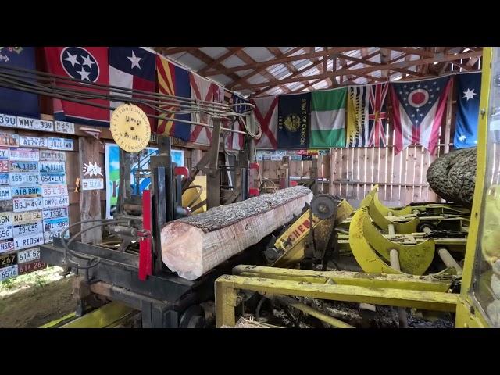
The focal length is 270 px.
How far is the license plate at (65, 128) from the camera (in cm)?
484.4
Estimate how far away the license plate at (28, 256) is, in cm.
454.7
